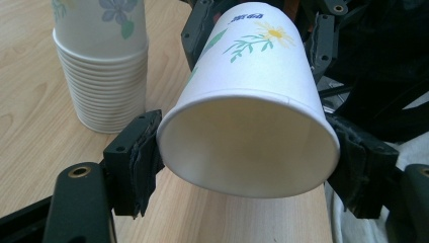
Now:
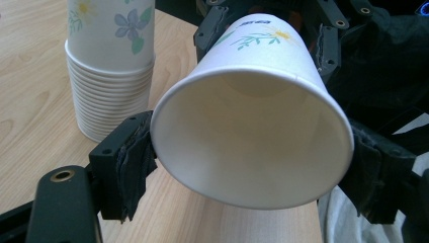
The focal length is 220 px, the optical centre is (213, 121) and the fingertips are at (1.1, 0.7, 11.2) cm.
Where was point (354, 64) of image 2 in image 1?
[361, 34]
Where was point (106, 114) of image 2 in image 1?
[104, 104]
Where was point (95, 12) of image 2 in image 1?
out of view
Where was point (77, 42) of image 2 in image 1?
[64, 29]
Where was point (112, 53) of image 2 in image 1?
[102, 39]
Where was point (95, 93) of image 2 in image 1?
[90, 83]
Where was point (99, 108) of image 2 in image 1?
[96, 98]
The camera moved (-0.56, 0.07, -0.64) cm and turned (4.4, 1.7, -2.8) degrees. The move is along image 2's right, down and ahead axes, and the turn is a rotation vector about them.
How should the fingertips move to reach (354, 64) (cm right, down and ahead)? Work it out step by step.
Match in image 1: (361, 34)
Lens distortion: small
Without the rotation = (361, 34) rotated by (-4.4, -1.7, 2.8) degrees = (352, 61)
Disparity in y = 61 - 64 = -3 px, too small to triangulate
Estimated depth ~ 25.9 cm
Right of the camera ~ 16.8 cm
Down from the camera ~ -6.8 cm
Offset = (right, down, depth) - fingertips = (16.8, -6.8, 25.9) - (1.1, 0.7, 11.2) = (15.7, -7.5, 14.7) cm
Is that point where the fingertips would close? no
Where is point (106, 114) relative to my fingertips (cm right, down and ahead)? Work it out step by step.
Match in image 1: (104, 104)
Lens distortion: small
Without the rotation = (104, 104) rotated by (-4.4, -1.7, 2.8) degrees = (97, 115)
Disparity in x = 97 - 106 = -9 px, too small to triangulate
Estimated depth ~ 20.5 cm
Right of the camera = (x - centre x) * depth / focal length = (106 - 213) * 20.5 / 220 = -10.0 cm
Down from the camera = (y - centre y) * depth / focal length = (114 - 121) * 20.5 / 220 = -0.7 cm
Offset = (right, down, depth) - fingertips = (-10.0, -0.7, 20.5) - (1.1, 0.7, 11.2) = (-11.1, -1.4, 9.3) cm
Is that point where the fingertips would close? no
